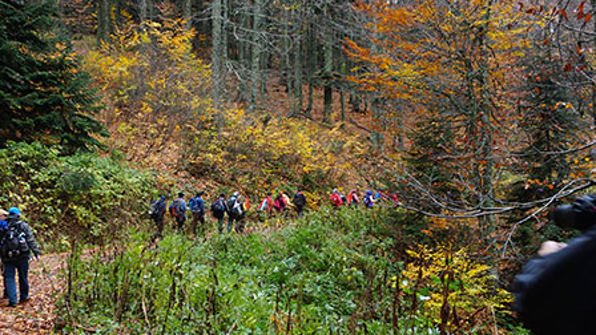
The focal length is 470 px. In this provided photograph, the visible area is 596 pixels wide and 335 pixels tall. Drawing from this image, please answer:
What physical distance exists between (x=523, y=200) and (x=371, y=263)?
4292mm

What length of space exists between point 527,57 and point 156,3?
27106 mm

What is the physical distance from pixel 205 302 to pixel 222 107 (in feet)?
53.7

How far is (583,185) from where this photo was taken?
17.5ft

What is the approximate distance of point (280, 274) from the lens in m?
11.3

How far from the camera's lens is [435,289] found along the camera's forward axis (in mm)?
9189

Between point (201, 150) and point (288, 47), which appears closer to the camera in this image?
point (201, 150)

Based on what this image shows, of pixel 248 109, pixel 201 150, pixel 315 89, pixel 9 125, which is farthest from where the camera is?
pixel 315 89

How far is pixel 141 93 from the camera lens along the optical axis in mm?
20939

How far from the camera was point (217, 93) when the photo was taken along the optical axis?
22.4 metres

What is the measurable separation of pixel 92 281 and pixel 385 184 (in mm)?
8988

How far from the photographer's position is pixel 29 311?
7599 mm

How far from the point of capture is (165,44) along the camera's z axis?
22.1 meters

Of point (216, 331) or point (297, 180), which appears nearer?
point (216, 331)

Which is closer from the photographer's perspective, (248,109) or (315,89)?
(248,109)

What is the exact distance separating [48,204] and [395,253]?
34.2 ft

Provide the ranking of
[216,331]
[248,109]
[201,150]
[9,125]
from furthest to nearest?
1. [248,109]
2. [201,150]
3. [9,125]
4. [216,331]

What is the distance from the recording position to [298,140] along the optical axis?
83.3ft

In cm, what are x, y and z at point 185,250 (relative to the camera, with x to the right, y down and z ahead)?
(-255, 188, 1036)

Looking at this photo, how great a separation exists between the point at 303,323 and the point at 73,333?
132 inches

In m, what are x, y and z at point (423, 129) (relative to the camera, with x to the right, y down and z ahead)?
(3.48, -1.07, 13.70)

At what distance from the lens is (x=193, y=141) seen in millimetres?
21036

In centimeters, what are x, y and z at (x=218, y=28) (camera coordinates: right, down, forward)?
(-376, -654, 2172)
